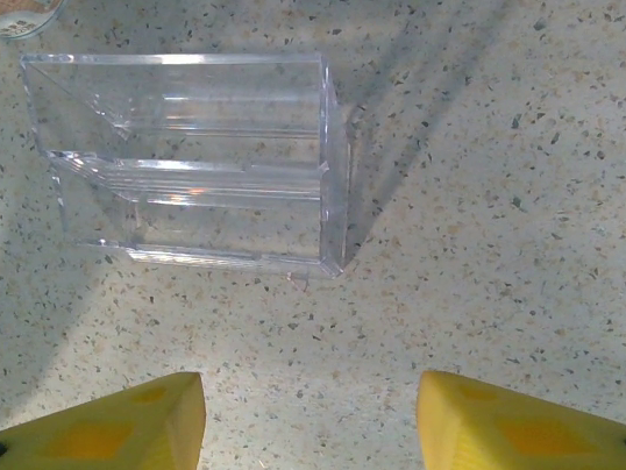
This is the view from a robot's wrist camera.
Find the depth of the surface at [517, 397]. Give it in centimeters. 7.8
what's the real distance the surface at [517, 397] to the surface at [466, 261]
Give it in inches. 4.8
